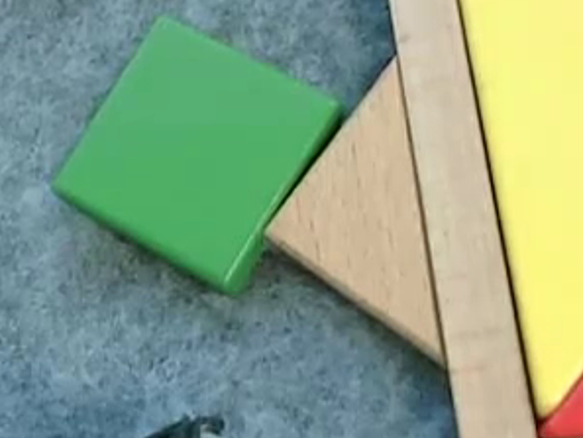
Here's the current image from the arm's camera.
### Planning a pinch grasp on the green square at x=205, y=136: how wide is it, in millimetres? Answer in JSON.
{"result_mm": 35}

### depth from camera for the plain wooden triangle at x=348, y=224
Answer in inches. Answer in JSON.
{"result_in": 5.4}

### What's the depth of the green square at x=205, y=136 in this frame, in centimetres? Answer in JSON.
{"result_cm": 14.5}

